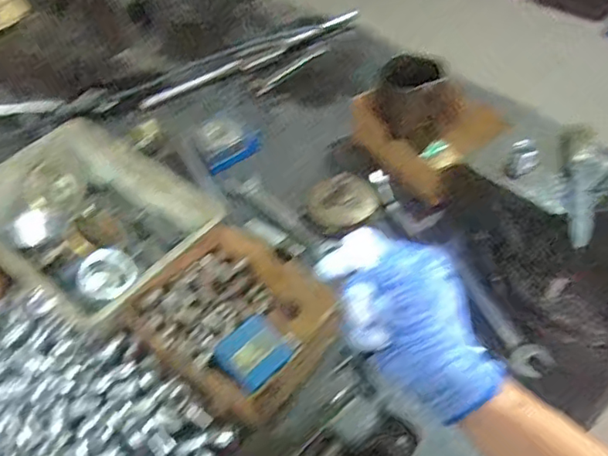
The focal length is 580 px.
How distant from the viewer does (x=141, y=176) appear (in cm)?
62.2

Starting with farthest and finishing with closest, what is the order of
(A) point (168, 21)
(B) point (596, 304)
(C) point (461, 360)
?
(A) point (168, 21) → (B) point (596, 304) → (C) point (461, 360)

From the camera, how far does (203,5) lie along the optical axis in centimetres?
94.5

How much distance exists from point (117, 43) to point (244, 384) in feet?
2.009

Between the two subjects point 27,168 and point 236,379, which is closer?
point 236,379

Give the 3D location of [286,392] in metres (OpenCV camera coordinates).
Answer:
(-0.015, 0.140, 0.499)

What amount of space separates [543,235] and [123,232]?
1.350 ft

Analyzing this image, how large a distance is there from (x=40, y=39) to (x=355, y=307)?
75.4 centimetres

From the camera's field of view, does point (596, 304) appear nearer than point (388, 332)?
No

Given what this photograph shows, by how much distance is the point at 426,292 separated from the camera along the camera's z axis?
369 millimetres

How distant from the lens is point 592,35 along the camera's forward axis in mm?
2198

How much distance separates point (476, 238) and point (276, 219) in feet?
0.698

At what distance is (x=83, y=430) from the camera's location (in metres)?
0.477

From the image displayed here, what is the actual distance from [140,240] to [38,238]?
102 millimetres

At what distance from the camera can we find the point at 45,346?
19.95 inches

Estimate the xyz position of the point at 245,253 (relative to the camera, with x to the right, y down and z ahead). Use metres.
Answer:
(-0.058, 0.025, 0.577)

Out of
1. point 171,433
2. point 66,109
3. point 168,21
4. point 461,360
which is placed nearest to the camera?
point 461,360

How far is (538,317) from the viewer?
0.568 meters

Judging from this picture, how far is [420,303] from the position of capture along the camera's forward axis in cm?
37.0

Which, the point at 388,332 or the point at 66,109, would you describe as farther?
the point at 66,109

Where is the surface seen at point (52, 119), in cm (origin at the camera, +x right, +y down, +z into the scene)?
(-33.1, -14.3, 76.1)

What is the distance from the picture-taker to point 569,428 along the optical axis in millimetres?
371

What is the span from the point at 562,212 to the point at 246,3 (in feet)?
2.110
